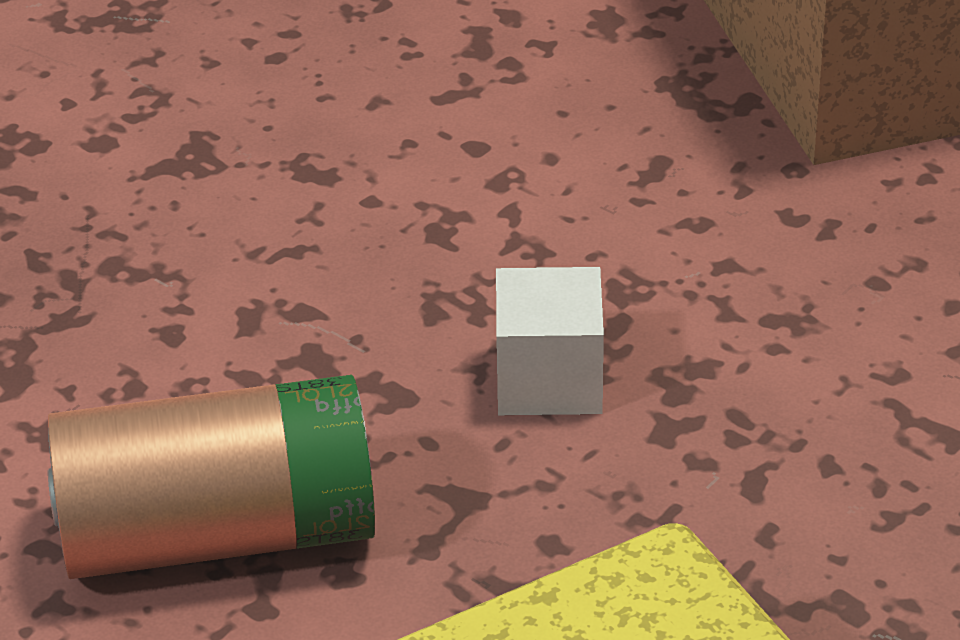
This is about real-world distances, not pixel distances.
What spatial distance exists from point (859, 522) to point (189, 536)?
13.5 cm

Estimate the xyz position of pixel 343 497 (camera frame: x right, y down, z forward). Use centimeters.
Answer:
(-2.6, 3.4, 53.4)

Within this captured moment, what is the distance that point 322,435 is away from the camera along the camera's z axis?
1.749ft

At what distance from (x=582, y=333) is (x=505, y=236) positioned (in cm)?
6.6

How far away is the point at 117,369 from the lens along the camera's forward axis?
0.60 m

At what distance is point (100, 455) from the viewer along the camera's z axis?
1.735 ft

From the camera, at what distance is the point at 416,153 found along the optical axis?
653 millimetres

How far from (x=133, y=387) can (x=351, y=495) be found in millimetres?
78

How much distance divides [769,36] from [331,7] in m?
0.12

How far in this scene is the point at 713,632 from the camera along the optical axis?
0.49m

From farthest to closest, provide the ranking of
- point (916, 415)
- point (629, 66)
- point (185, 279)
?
1. point (629, 66)
2. point (185, 279)
3. point (916, 415)

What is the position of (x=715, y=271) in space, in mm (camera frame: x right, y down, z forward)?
(53, -11, 617)

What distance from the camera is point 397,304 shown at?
61.1 cm

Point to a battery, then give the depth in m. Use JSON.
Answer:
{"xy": [210, 476], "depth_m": 0.530}

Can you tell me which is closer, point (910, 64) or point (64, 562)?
point (64, 562)

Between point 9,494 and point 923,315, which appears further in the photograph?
point 923,315

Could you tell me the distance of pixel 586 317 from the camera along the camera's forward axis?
1.877ft

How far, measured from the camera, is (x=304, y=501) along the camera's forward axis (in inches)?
20.98
